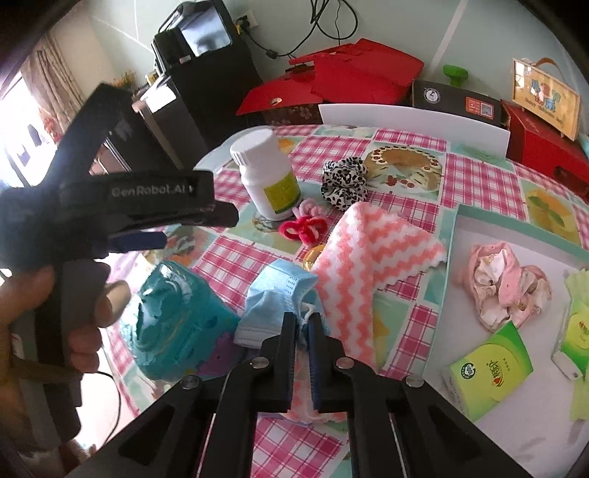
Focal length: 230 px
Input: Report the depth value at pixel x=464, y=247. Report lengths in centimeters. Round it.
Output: It's about 17 cm away.
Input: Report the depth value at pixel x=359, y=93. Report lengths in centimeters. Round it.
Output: It's about 35 cm away.
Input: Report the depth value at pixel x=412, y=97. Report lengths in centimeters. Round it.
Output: It's about 30 cm away.
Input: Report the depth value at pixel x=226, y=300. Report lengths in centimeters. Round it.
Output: It's about 23 cm away.
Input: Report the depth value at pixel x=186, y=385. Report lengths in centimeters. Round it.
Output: It's about 6 cm away.
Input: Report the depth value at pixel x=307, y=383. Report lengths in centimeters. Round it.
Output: It's about 11 cm away.
